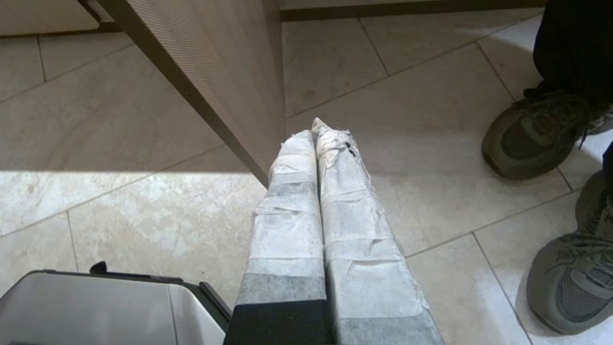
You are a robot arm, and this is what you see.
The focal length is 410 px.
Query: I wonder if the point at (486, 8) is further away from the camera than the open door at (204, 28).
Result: Yep.
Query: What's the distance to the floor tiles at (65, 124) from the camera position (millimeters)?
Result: 913 millimeters or so.
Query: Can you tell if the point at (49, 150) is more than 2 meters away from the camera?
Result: Nope.
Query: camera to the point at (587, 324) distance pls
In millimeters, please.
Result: Depth: 645 millimeters.
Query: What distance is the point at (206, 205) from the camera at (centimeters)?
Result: It's roughly 81.3 centimeters from the lens.
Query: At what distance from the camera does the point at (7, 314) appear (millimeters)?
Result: Roughly 531 millimeters.
